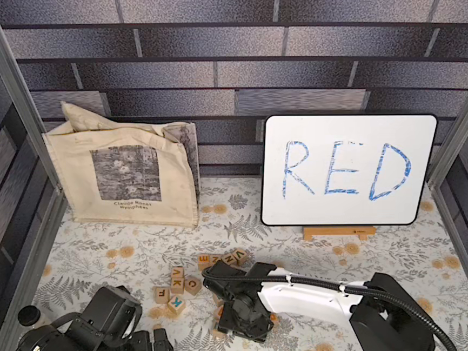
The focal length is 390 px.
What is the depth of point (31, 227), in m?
1.120
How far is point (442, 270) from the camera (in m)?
1.028
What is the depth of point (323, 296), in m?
0.571
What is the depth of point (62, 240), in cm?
109.1
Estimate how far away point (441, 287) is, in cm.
99.7
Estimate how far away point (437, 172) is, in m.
1.229
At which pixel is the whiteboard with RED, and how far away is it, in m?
(319, 170), 0.983 m
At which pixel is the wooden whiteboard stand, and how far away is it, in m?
(308, 232), 1.068 m
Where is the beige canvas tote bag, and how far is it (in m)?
(136, 173), 1.022 m
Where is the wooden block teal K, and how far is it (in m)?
(175, 304), 0.932 m
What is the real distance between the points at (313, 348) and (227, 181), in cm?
56.4
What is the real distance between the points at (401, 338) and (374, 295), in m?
0.068
